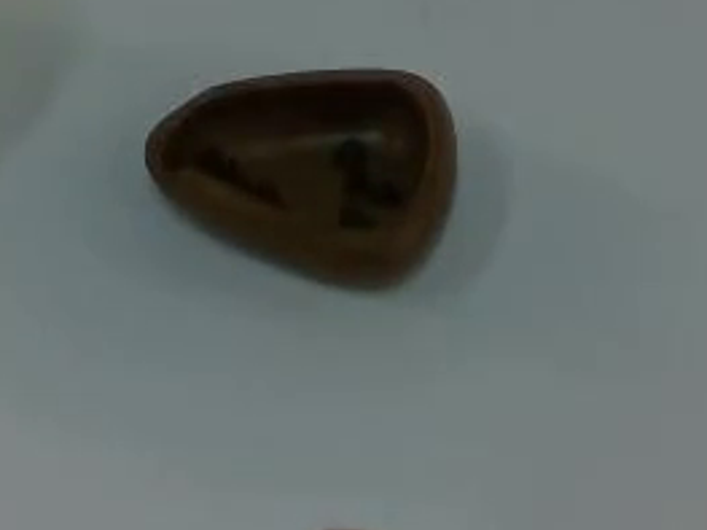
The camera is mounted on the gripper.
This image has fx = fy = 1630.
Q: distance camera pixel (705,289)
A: 488 mm.
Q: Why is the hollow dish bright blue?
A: The dish is not blue; it is dark brown.
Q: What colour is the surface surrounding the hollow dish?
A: Pale bluish grey
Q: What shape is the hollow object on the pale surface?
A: It is a rounded triangle, a bit like a teardrop, with its narrower end pointing left.
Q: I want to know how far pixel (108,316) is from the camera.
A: 482 mm.
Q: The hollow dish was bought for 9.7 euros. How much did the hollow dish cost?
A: 9.7 euros
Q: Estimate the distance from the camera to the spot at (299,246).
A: 480 mm.
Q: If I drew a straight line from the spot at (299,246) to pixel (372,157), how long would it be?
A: 48 mm.
